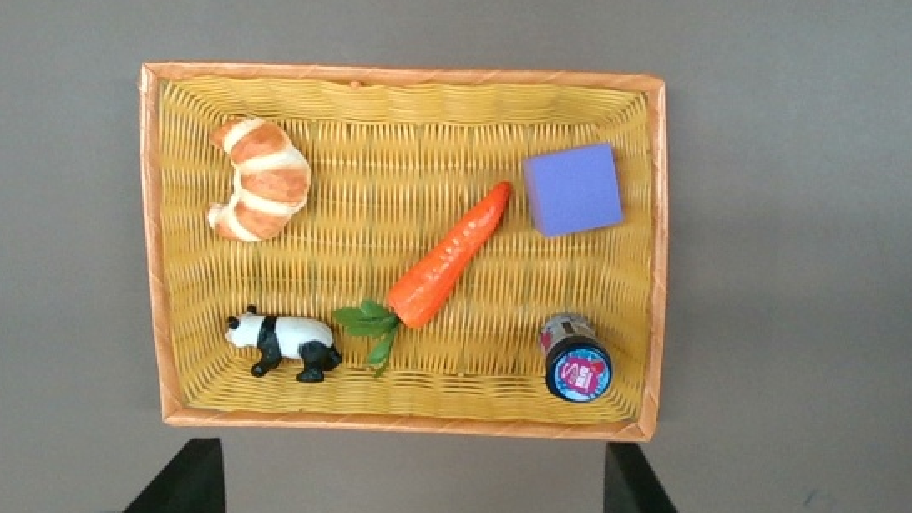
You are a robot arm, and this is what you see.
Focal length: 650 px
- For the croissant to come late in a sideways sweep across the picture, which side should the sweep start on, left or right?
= right
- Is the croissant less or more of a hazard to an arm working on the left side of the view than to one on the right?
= more
